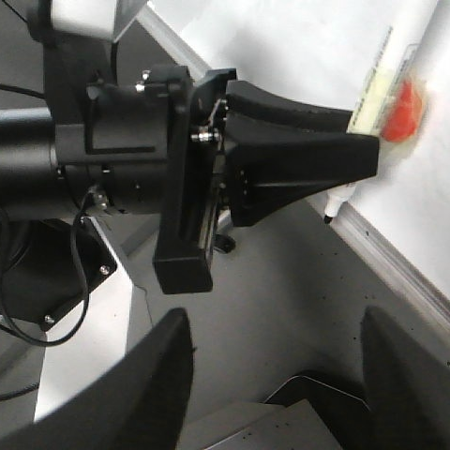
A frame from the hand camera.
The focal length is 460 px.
Operator: Are my fingertips within 100 mm of the whiteboard @ (307,51)? (Y/N)
Robot: N
